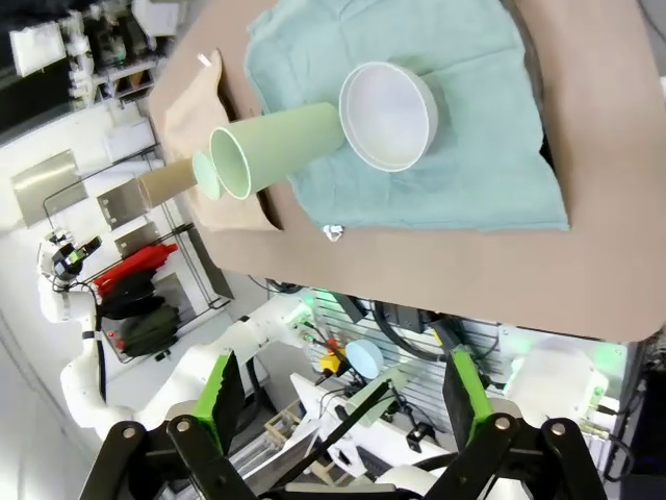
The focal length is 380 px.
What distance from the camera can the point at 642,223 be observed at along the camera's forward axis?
0.848 ft

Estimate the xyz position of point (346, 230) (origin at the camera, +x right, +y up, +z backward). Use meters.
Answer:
(0.018, 0.042, -0.591)

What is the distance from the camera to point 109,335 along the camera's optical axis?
3.58m

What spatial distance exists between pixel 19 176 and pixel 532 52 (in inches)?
169.72

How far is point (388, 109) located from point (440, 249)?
0.601 feet

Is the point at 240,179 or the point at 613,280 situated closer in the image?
the point at 613,280

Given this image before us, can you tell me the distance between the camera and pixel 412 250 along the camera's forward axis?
503 millimetres

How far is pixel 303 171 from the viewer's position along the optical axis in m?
0.57

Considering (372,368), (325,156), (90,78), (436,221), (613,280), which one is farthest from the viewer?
(90,78)

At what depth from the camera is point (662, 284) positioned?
26.1cm

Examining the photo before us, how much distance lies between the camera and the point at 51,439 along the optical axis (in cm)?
272.6

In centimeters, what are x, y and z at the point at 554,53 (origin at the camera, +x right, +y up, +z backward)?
(18.7, 17.4, -25.2)

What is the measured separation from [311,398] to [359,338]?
490mm

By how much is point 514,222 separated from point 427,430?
2.593 feet

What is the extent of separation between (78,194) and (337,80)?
3963mm

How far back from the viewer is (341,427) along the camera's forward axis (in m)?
0.78

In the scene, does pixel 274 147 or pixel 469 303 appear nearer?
pixel 274 147

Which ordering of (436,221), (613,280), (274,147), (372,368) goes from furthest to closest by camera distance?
(372,368) → (436,221) → (274,147) → (613,280)

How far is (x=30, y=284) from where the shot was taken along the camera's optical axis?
307.5 cm

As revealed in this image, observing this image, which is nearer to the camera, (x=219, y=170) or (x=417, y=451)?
(x=219, y=170)

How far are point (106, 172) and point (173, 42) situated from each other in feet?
5.60

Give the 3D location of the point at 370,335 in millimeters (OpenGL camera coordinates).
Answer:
(95, -205, -975)

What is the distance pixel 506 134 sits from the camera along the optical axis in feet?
1.05
